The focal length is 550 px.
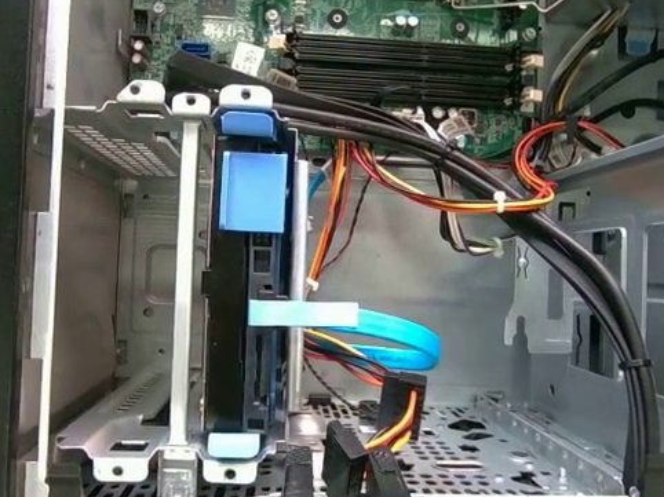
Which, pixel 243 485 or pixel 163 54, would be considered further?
pixel 163 54

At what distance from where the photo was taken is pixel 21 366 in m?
0.157

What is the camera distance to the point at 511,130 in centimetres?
33.7

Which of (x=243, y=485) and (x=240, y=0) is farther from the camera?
(x=240, y=0)

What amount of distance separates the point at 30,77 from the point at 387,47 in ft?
0.711

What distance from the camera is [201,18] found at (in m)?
0.318

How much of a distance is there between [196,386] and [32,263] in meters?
0.064

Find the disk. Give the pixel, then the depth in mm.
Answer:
[227, 332], 180 mm

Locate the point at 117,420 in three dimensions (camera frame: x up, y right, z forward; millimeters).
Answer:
(-66, -82, 203)

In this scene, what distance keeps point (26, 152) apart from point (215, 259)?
6.5cm

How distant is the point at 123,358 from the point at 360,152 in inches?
7.23

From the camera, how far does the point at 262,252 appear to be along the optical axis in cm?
18.4

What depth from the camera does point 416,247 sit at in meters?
0.346

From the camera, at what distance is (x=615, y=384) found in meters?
0.254

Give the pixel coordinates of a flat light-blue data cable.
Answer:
(350,322)

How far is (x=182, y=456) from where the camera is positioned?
6.84 inches

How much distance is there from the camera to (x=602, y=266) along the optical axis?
8.99 inches

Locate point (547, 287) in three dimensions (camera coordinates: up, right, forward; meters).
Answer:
(-0.020, 0.113, 0.291)

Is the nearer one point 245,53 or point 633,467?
point 633,467
